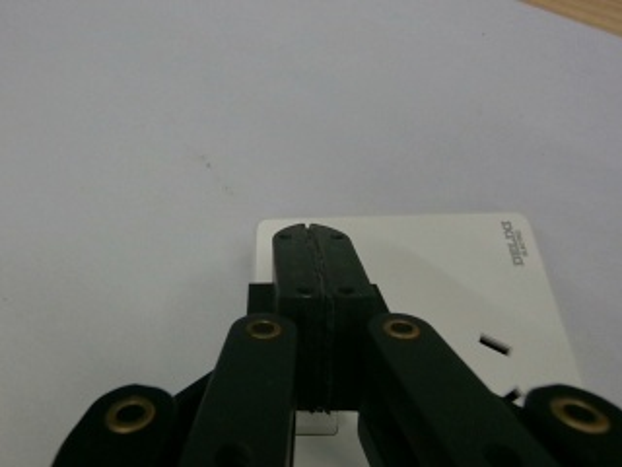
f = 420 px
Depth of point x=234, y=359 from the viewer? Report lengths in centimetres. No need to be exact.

6 centimetres.

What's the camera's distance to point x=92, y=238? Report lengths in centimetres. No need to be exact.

16 centimetres.

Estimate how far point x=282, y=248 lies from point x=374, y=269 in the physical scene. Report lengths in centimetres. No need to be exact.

4 centimetres.

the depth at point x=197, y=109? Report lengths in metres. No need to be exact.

0.19 metres.

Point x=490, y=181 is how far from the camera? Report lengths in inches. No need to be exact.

7 inches.

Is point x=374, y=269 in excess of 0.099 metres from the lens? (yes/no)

Yes.

